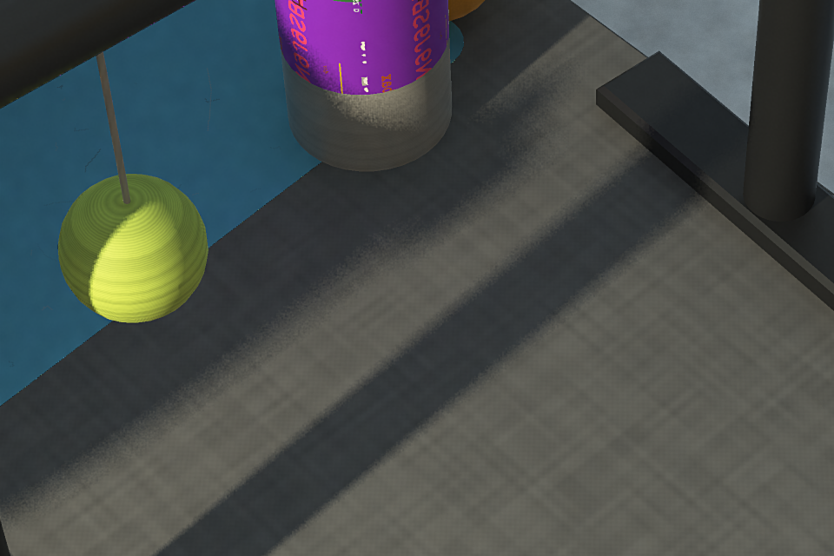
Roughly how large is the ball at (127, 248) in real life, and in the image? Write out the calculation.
Real span ≈ 3.9 cm
Endpoints: (59, 258), (206, 237)
Span in pixels = √((206 - 59)² + (258 - 237)²) = 148 px
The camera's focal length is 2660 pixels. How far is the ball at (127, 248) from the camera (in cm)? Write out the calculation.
Distance = focal length × real span / span in pixels = 2660 × 3.9 / 148 = 70.1 cm
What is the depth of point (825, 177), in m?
2.159
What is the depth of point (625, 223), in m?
0.932
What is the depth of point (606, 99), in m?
0.957
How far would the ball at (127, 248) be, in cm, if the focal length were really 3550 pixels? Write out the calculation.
Distance = focal length × real span / span in pixels = 3550 × 3.9 / 148 = 93.5 cm
